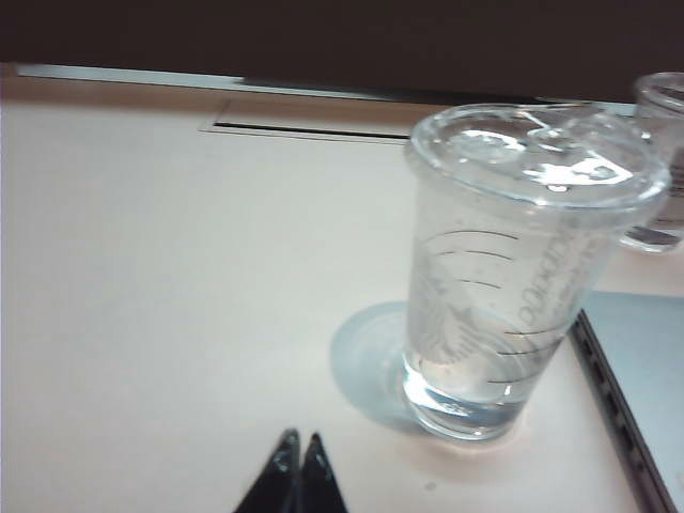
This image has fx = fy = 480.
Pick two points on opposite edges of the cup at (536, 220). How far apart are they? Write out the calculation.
Real size ≈ 12.6 cm
Opposite edges: (535, 384), (538, 106)
Size in pixels = √((538 − 535)² + (384 − 106)²) = 278 px
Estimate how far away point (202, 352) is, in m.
0.286
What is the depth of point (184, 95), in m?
0.657
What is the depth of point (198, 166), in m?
0.487
